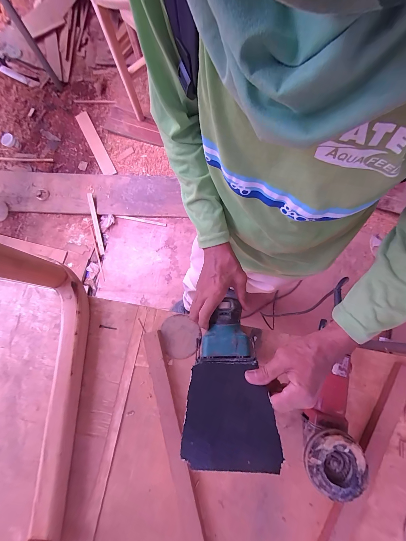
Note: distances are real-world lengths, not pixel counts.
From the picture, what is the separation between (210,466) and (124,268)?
1.355m

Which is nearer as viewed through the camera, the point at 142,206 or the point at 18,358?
the point at 18,358

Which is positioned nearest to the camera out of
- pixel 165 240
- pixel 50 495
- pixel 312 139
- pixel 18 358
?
pixel 312 139

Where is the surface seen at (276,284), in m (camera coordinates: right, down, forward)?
(0.215, 0.041, 0.652)

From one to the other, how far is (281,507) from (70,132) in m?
2.163

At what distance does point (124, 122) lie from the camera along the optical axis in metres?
1.519

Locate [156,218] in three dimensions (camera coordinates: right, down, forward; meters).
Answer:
(-0.316, -0.351, 1.501)

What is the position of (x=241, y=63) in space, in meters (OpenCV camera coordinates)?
(0.025, -0.134, 0.143)

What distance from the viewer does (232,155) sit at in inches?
10.79

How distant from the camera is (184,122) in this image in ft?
1.094

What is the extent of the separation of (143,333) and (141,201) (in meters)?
1.240

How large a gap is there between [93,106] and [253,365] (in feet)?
6.747

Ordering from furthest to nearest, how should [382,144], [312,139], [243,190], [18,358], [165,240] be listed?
[165,240] → [18,358] → [243,190] → [382,144] → [312,139]

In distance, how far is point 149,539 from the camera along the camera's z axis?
402mm

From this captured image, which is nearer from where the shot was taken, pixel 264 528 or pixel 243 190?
pixel 243 190

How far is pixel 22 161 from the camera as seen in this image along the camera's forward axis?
1503 millimetres

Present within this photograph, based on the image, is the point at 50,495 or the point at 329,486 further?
the point at 50,495

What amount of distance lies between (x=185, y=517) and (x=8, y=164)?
2.079 metres

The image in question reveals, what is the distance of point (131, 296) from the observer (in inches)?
55.85

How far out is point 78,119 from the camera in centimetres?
158.0

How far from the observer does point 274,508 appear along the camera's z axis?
0.410 metres

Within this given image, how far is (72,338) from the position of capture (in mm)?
444

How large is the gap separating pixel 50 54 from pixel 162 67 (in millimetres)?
2081
